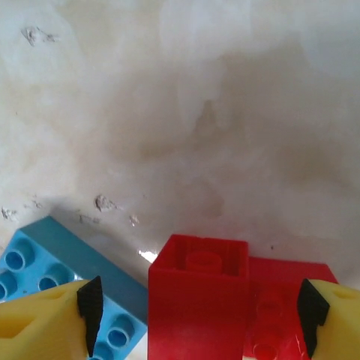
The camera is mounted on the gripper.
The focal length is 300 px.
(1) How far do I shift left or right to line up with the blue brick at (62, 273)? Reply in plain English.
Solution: 5.2 cm to the left to line up with the blue brick at (62, 273).
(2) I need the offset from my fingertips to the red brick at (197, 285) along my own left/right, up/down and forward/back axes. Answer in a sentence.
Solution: It needs 0.1 cm to the left, 0.5 cm up and 0.1 cm back.
